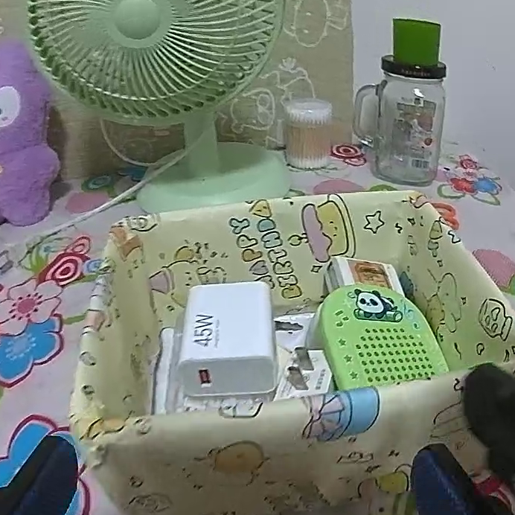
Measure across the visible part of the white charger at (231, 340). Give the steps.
Real size: about 4.6 cm
Edge pixels: (178, 344), (274, 338)
Size in the image = sqrt((274 - 178)^2 + (344 - 338)^2) = 96 px
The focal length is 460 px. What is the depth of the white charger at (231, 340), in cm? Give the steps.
Distance from the camera = focal length * real size / size in the image = 460 * 4.6 / 96 = 22.0 cm
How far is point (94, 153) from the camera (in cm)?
55.6
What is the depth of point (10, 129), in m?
0.43
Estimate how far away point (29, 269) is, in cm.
41.8
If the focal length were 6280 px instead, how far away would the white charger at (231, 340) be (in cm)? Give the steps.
Distance from the camera = focal length * real size / size in the image = 6280 * 4.6 / 96 = 300.9 cm
